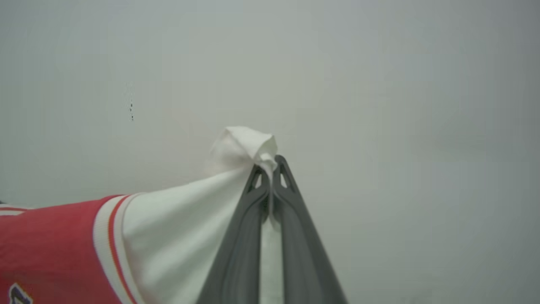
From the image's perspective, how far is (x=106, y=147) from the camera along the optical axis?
18.20 inches

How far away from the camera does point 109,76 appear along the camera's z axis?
44.6 cm

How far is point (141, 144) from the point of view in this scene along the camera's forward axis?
1.494 feet

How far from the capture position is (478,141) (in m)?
0.406

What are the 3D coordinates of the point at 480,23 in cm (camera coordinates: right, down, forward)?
(39.7, -23.7, 35.9)

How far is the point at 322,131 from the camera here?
0.426 metres

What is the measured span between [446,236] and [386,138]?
0.251m

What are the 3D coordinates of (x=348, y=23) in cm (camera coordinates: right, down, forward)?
(15.6, -24.7, 39.7)

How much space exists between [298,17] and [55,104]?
58.7 cm

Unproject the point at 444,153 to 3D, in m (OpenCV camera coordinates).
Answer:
(0.362, 0.009, 0.414)

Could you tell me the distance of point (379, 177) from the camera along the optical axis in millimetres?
426

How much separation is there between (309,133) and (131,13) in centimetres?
45.7

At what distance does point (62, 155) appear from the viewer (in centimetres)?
47.2

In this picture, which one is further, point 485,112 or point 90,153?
point 90,153

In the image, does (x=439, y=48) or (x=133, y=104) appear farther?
(x=133, y=104)

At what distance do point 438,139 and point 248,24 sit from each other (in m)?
0.454

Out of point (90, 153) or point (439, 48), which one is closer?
point (439, 48)

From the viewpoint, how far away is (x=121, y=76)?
444 mm

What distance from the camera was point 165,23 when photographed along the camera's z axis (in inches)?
16.69

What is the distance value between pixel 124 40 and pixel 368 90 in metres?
0.527

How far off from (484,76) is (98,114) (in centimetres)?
81.9
